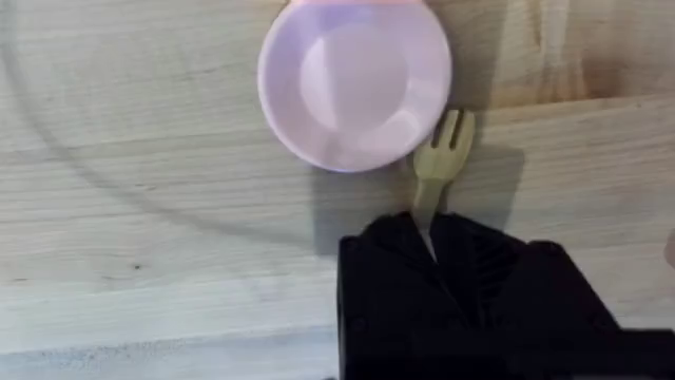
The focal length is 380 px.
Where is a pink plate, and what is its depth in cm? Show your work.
Pixel: (354, 86)
Endpoints: (257, 86), (449, 86)
Apparent span = 449 - 257 = 192 px
Physical span ≈ 7.9 cm
Distance = focal length * physical span / apparent span = 380 * 7.9 / 192 = 15.6 cm
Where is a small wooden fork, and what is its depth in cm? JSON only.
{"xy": [443, 148], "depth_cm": 19.0}
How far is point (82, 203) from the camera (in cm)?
19.5
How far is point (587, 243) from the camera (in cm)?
22.4
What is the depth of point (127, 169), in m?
0.186
